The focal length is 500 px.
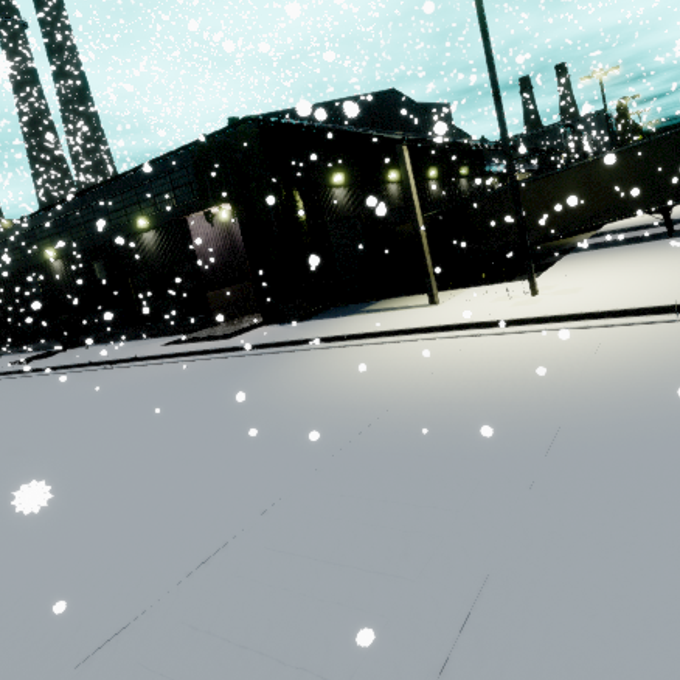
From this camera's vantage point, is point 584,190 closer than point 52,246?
Yes

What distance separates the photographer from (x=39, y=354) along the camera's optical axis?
2923cm

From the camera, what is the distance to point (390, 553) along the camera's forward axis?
5.07 m

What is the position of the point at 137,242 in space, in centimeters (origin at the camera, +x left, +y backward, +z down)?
(960, -2436, -480)

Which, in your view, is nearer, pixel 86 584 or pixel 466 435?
pixel 86 584

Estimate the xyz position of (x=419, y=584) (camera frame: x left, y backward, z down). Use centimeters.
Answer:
(-72, -456, 208)

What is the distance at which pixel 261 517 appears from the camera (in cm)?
640

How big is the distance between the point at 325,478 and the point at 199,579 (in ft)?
6.40

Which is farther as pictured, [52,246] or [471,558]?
[52,246]

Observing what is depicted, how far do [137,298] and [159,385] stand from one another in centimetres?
1201

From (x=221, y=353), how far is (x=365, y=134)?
29.3 feet

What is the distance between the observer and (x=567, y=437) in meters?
6.27

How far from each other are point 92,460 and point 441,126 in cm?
879

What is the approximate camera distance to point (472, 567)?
4.55 m

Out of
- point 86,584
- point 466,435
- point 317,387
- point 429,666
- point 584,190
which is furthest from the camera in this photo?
point 584,190

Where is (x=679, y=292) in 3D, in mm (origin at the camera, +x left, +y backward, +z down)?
(-7566, -10378, -1064)

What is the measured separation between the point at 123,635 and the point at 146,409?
8548 millimetres

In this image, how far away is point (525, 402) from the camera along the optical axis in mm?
7590

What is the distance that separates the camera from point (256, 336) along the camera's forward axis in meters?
18.5

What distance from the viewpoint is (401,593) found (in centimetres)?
451

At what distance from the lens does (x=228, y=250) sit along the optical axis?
23469mm

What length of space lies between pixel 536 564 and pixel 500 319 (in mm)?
8296

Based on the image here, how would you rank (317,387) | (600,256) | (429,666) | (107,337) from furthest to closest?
(107,337), (600,256), (317,387), (429,666)
